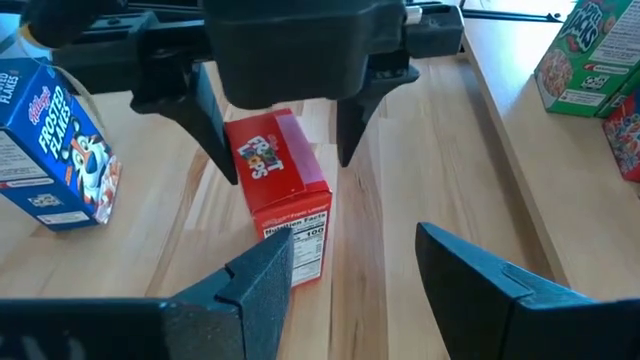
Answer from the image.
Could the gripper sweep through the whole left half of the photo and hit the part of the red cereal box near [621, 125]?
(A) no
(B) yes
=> A
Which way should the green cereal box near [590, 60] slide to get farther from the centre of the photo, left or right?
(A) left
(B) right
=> B
